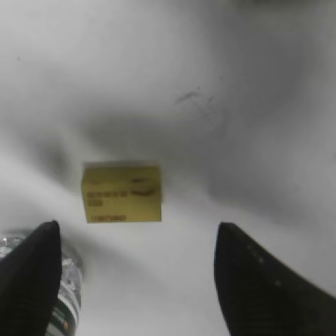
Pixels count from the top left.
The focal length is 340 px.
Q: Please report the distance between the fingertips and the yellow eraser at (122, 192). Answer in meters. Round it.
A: about 0.03 meters
